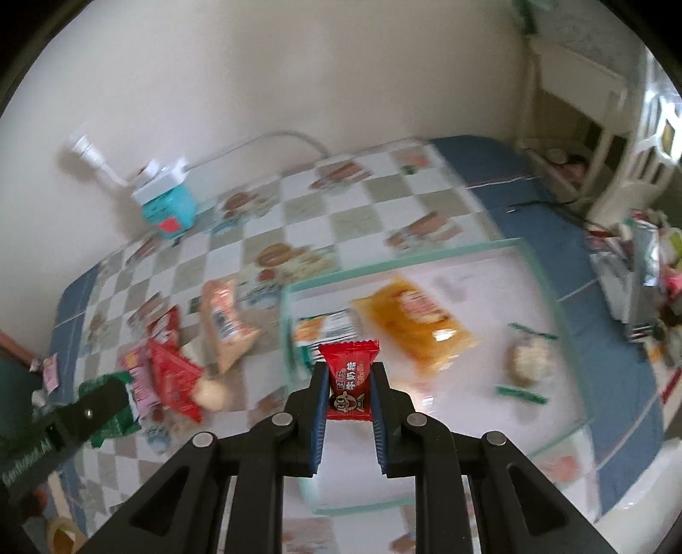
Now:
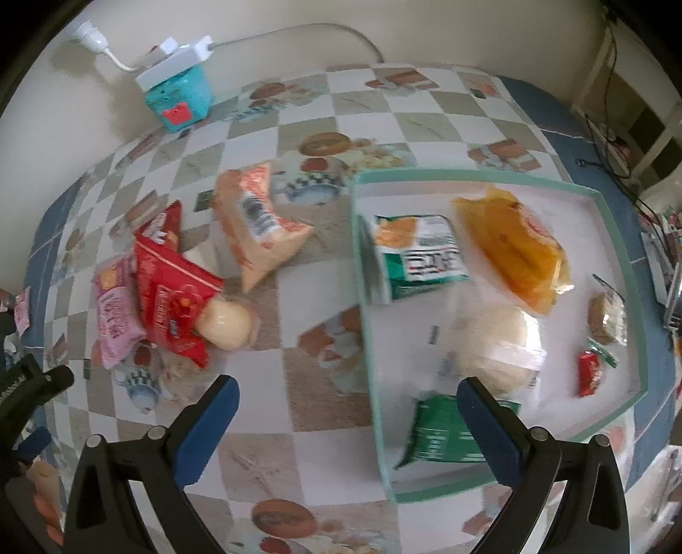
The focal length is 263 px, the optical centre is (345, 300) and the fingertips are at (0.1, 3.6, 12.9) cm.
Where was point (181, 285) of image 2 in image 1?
[179, 370]
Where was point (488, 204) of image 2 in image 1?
[375, 299]
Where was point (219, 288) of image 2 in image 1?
[203, 373]
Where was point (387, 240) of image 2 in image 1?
[302, 337]
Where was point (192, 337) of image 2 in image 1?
[189, 403]
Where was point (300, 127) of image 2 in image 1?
[259, 239]
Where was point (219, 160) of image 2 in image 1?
[203, 270]
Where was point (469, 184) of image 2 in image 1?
[377, 275]
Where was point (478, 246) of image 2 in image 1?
[380, 328]
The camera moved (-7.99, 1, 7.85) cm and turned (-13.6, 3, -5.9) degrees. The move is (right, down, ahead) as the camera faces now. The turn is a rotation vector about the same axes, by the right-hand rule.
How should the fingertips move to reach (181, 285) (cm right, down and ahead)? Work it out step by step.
Match in image 1: (179, 370)
Lens distortion: too large to triangulate
Estimated depth ≈ 13.0 cm
Right of the camera ≈ -9.5 cm
Down from the camera ≈ -0.9 cm
From the fingertips = (right, down, depth) − fingertips = (-9.5, -0.9, 13.0) − (0.1, 3.6, 12.9) = (-9.6, -4.5, 0.1) cm
Between the fingers? no
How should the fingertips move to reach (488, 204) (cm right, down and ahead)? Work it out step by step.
Match in image 1: (375, 299)
Lens distortion: too large to triangulate
Estimated depth ≈ 16.1 cm
Right of the camera ≈ 10.4 cm
Down from the camera ≈ -7.0 cm
From the fingertips = (right, down, depth) − fingertips = (10.4, -7.0, 16.1) − (0.1, 3.6, 12.9) = (10.3, -10.6, 3.2) cm
Between the fingers? no
